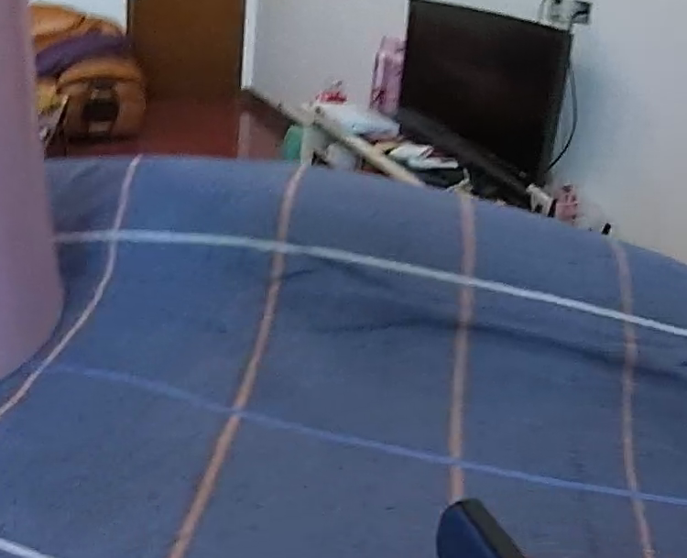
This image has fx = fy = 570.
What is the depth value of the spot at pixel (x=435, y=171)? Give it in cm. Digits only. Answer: 167.2
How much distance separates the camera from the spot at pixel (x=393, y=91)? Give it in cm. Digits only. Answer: 217.1
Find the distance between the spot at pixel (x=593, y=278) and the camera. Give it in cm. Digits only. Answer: 27.0
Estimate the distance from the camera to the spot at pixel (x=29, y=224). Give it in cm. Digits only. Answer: 21.0
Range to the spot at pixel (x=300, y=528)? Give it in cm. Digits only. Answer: 17.1
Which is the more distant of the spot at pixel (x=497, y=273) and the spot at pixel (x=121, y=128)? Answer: spot at pixel (x=121, y=128)
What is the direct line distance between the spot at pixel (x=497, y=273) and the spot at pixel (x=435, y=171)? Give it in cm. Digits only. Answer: 145.8
